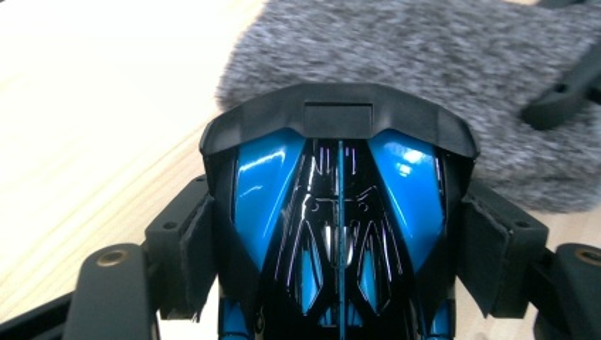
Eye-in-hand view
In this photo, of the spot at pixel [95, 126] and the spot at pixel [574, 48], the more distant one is the spot at pixel [95, 126].
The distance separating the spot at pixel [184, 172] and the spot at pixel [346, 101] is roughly 150 mm.
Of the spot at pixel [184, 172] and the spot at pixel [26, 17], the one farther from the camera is the spot at pixel [26, 17].
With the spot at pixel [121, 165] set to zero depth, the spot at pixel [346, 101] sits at -124 mm.
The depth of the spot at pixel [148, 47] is 250 mm.
